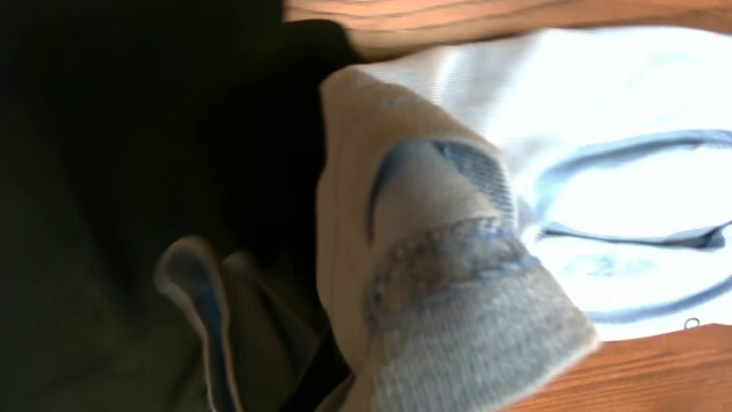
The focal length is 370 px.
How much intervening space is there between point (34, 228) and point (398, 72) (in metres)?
0.202

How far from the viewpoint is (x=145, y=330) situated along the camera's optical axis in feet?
0.719

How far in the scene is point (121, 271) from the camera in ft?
0.665

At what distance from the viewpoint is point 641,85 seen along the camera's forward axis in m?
0.226

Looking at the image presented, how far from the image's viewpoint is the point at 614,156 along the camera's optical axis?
0.807 feet

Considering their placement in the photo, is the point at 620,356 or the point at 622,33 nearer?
the point at 622,33

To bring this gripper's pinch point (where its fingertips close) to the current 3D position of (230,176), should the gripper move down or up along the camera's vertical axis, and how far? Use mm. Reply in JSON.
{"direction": "up", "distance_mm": 49}

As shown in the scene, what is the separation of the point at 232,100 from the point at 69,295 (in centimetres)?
14.2

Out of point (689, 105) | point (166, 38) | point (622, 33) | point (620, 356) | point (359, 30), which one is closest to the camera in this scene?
point (166, 38)

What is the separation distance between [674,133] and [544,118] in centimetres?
10.0

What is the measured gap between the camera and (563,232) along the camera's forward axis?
0.869 ft

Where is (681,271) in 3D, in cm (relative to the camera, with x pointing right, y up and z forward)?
(25.2, -5.2, 29.5)

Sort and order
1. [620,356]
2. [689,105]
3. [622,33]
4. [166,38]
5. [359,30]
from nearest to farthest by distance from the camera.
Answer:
[166,38], [359,30], [622,33], [689,105], [620,356]

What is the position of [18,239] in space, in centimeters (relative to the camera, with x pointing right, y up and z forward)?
(-17.7, -1.7, 18.7)

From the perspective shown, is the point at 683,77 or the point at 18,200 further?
the point at 683,77

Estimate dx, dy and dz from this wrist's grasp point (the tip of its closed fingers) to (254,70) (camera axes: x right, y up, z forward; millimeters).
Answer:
(-53, 99, 82)

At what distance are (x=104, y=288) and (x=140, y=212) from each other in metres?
0.052

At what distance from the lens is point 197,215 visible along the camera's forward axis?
19.9 centimetres

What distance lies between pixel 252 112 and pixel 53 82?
0.085m

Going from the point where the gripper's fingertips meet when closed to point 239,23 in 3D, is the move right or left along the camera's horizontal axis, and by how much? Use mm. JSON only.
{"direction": "left", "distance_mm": 58}

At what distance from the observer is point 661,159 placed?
254 mm

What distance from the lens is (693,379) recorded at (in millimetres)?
376

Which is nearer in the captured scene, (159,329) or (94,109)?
(94,109)

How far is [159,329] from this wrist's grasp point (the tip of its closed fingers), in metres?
0.181

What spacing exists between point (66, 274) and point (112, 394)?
9.2cm

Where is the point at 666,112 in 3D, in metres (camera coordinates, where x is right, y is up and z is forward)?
(0.193, 0.061, 0.238)

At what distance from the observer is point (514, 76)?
0.682 ft
